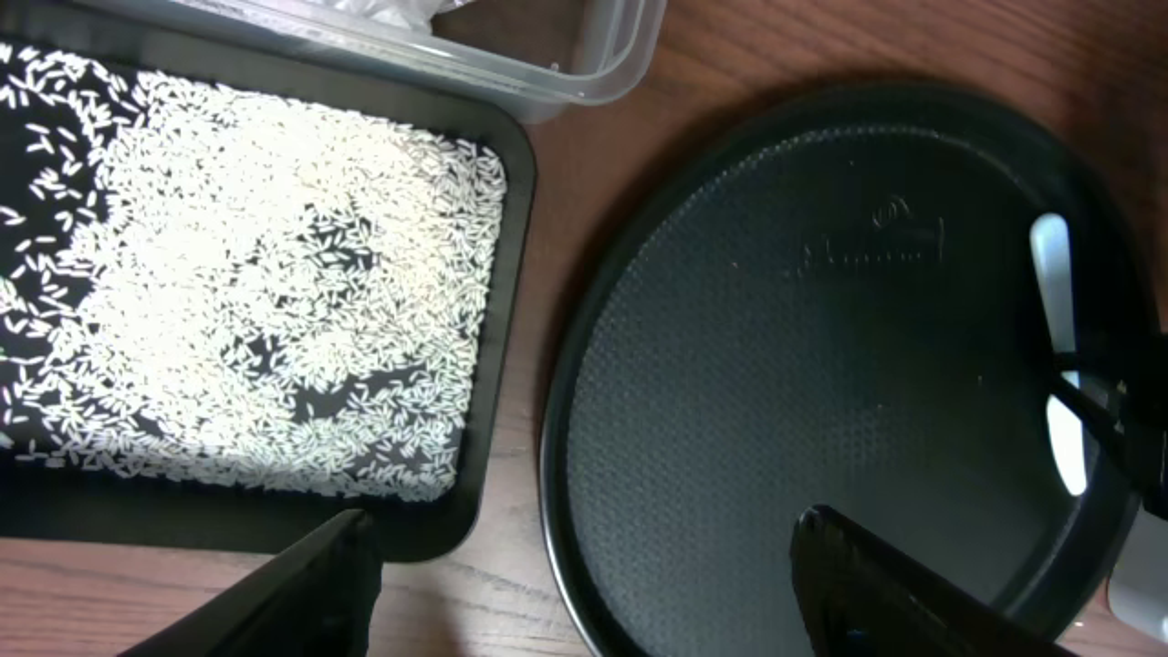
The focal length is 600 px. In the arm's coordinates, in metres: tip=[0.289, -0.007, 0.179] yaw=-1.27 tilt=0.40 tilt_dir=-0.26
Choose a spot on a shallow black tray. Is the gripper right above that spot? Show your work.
Shallow black tray: at (502, 329)
Spot straight below the gripper: (500, 354)
Offset right in the picture ~ 0.000 m
Offset up in the picture ~ 0.011 m
Picture right, in the arm's axes = (cos(yaw), sin(yaw)) = (cos(-1.27), sin(-1.27)) = (0.296, -0.955)
Picture up, in the arm's axes = (-sin(yaw), cos(yaw)) = (0.955, 0.296)
Move = offset right * picture right + offset up * picture up = 0.000 * (0.296, -0.955) + 0.011 * (0.955, 0.296) = (0.011, 0.003) m
New position = tip + move = (0.289, -0.007) + (0.011, 0.003) = (0.300, -0.004) m
Length of the move = sqrt(0.011**2 + 0.003**2) = 0.011 m
Lined up (within 0.02 m)? 0.011 < 0.02, so yes
